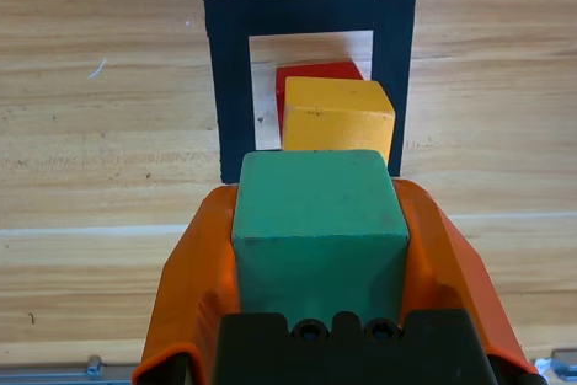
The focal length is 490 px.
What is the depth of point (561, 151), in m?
0.272
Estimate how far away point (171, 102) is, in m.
0.257
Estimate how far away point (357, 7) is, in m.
0.237
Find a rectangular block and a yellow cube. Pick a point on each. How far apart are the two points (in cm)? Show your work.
Rectangular block: pixel (321, 238), depth: about 11.0 cm
Yellow cube: pixel (331, 113), depth: about 17.7 cm
Difference in the image plane: about 3.7 cm
Depth difference = 17.7 - 11.0 = 6.7 cm
Total distance = sqrt(difference in the image plane^2 + depth difference^2) = sqrt(3.7^2 + 6.7^2) = 7.7 cm
